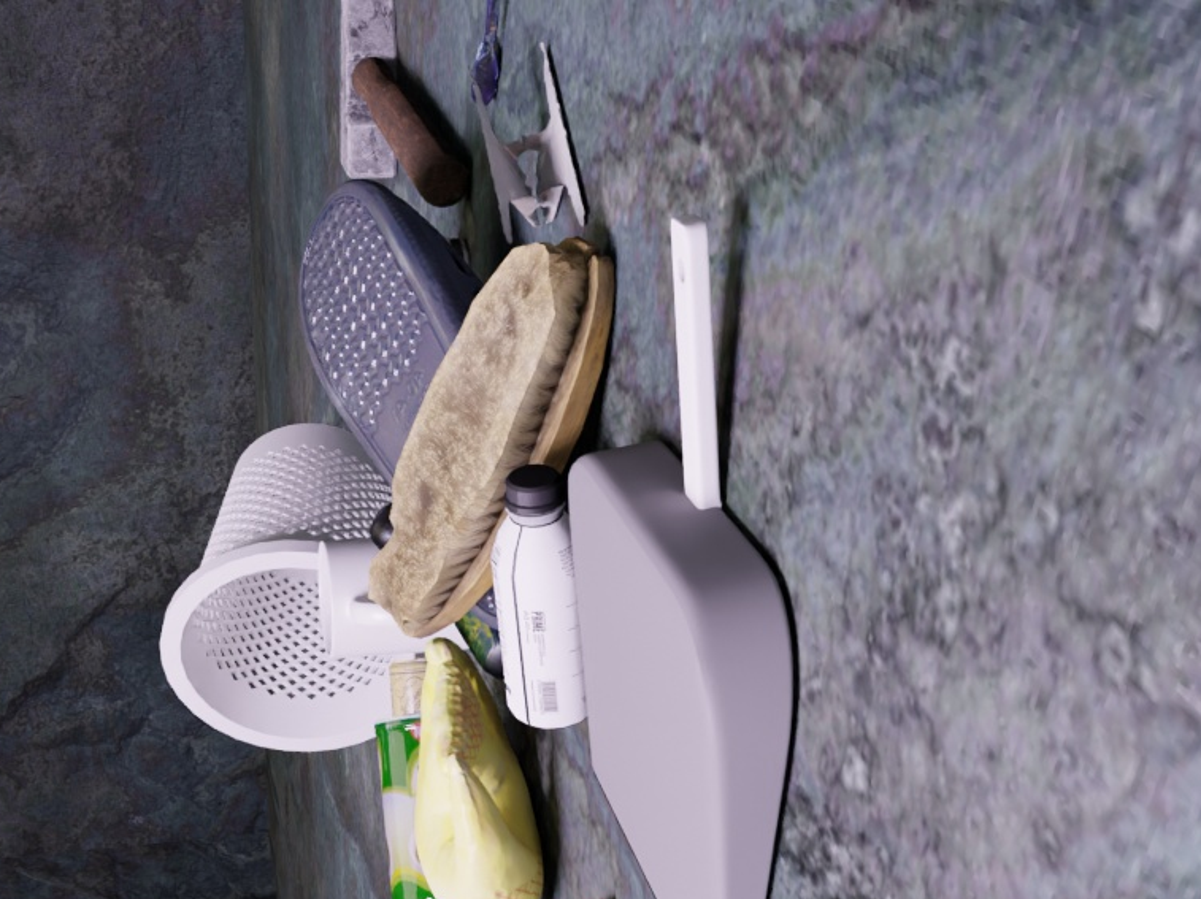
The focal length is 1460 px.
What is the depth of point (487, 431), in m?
0.597
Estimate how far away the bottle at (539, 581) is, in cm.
61.1
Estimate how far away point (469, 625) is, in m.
0.779
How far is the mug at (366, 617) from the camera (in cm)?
89.0
